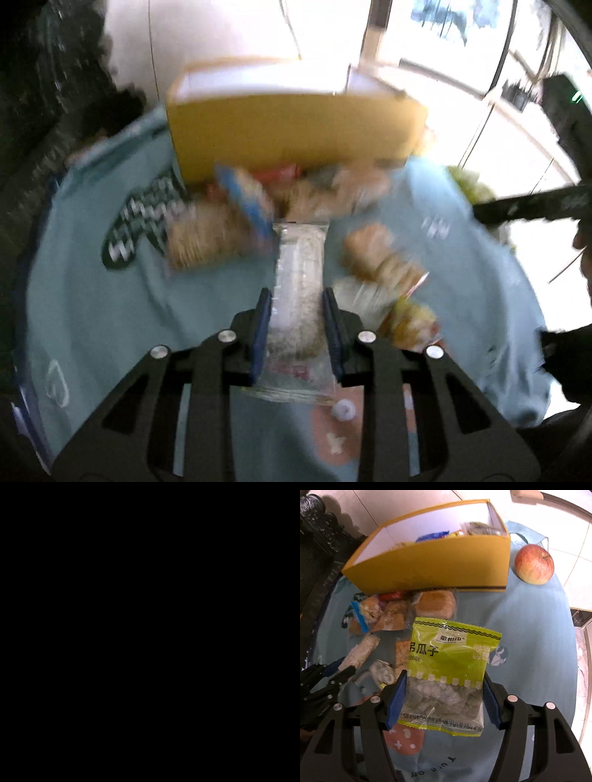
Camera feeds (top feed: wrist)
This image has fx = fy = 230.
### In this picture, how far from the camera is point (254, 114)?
19.5 cm.

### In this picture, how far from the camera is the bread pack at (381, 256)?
19.2 cm.

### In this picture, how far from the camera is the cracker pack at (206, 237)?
19.0 cm.

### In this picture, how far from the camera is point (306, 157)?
25.9 cm.

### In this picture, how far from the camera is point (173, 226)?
19.1 cm.

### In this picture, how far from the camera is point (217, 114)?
18.2 cm.

